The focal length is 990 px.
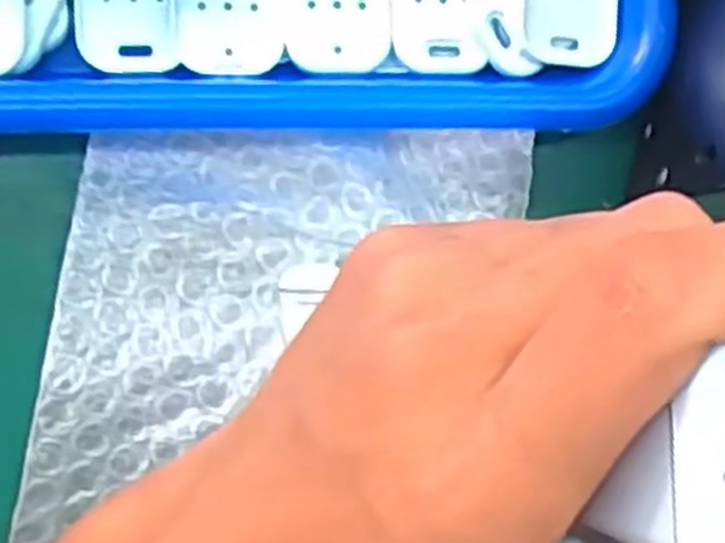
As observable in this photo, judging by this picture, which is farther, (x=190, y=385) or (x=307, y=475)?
(x=190, y=385)

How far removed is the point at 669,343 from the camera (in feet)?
0.452

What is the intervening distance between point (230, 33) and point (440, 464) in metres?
0.156

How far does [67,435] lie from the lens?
0.265m

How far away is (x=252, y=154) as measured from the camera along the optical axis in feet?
0.918

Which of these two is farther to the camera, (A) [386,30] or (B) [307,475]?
(A) [386,30]

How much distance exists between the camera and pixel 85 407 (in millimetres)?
266

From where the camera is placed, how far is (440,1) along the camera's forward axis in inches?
10.79

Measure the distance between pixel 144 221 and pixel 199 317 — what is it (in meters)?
0.030

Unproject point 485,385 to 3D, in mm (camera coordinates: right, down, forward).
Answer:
(19, 18, 154)

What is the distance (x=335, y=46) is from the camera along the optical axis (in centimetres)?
27.2

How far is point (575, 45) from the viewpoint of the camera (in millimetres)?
273

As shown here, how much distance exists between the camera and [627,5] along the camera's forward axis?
0.894 ft

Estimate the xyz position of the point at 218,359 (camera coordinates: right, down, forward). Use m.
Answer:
(-0.038, 0.024, 0.274)

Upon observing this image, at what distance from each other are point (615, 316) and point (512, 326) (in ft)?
0.074

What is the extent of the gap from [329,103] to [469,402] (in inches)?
5.53

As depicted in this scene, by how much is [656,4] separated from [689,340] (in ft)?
0.511

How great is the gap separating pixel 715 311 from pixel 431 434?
0.047 m

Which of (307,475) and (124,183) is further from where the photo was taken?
(124,183)

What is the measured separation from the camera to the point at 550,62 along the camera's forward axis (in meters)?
0.273

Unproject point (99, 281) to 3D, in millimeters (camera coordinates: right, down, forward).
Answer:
(-69, 2, 271)
